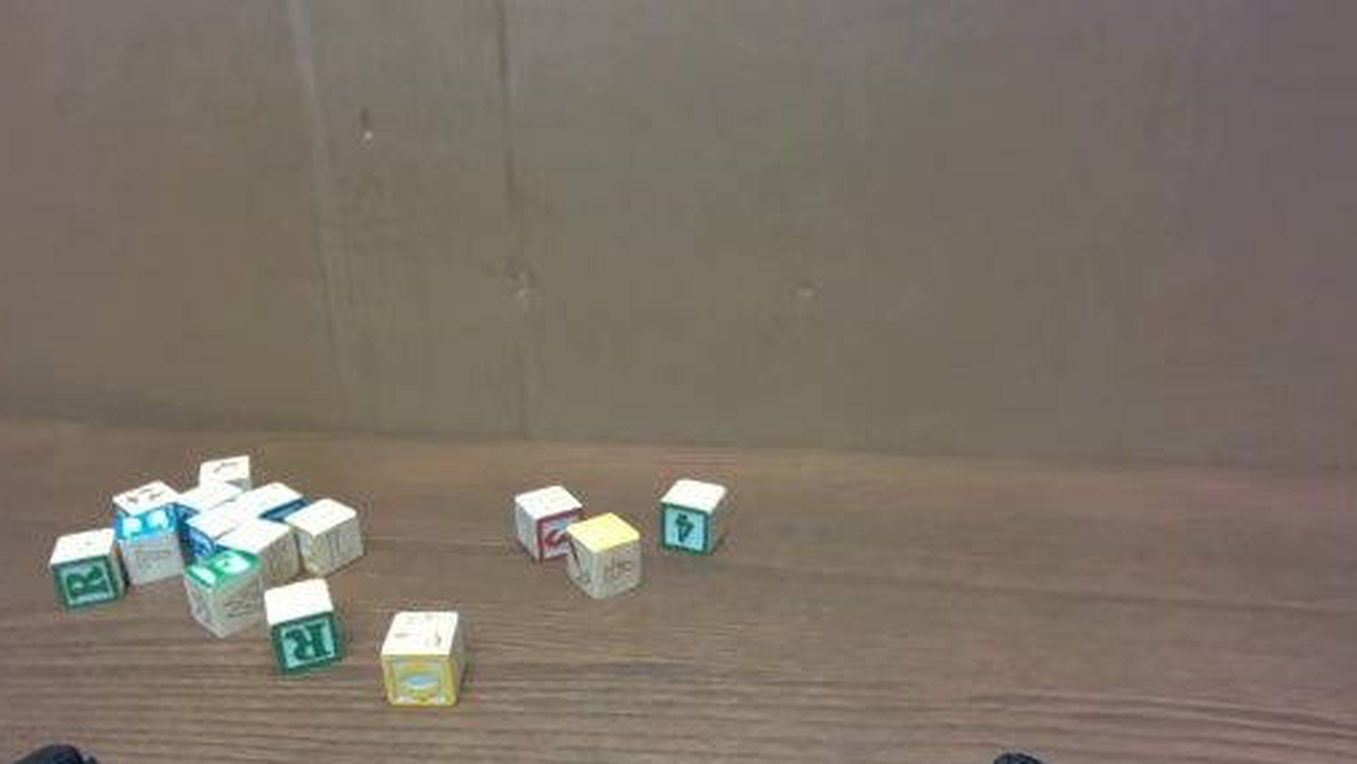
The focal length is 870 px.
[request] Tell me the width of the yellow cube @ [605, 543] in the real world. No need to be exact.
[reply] 36 mm.
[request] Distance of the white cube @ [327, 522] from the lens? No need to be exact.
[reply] 484 mm.
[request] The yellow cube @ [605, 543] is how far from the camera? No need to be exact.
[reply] 444 mm.
